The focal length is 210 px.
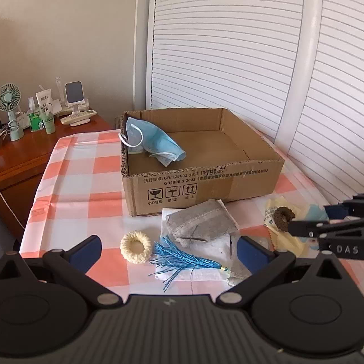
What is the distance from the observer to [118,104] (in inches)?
40.37

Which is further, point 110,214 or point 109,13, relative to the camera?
point 109,13

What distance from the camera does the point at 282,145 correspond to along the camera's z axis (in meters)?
0.536

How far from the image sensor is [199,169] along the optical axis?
0.278 meters

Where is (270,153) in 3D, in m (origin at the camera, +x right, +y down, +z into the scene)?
(0.159, -0.052, 0.351)

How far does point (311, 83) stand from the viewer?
0.401m

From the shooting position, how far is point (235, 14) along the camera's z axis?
493 mm

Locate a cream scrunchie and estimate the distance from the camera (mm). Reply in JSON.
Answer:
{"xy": [136, 248], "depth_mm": 260}

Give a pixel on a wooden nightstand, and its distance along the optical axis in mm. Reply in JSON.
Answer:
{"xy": [26, 157], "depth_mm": 498}

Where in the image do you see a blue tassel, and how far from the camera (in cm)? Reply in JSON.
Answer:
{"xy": [183, 260], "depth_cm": 24.8}

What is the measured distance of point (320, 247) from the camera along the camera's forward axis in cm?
15.1

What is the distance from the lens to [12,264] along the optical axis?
2.53 inches

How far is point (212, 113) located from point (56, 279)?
49.9cm

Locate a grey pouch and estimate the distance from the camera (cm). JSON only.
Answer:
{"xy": [200, 224], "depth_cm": 27.9}

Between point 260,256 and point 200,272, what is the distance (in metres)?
0.151

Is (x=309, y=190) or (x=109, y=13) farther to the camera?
(x=109, y=13)

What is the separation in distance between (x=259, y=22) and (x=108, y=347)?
70.4 cm

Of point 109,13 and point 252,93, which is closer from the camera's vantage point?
point 252,93

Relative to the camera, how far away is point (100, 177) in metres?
0.369

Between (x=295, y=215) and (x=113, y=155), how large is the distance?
376mm

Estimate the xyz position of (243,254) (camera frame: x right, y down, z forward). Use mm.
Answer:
(41, 47, 127)
